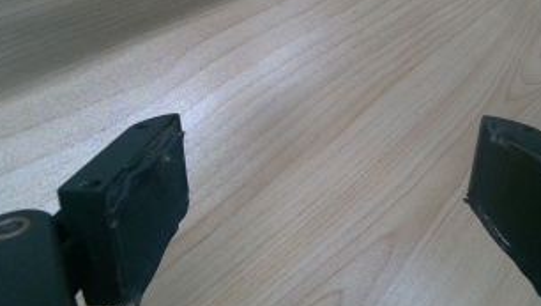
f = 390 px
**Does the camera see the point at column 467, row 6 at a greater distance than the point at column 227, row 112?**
Yes.

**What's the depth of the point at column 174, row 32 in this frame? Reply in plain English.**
181 millimeters, roughly.

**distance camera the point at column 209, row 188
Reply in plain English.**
The point at column 209, row 188 sits about 163 millimeters away.

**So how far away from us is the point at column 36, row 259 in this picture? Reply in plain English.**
That's 65 millimeters.

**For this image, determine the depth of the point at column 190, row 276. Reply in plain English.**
Roughly 149 millimeters from the viewpoint.

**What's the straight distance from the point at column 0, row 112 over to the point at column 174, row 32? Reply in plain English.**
Around 75 millimeters.

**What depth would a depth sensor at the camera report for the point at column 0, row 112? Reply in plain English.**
Estimated at 148 millimeters.

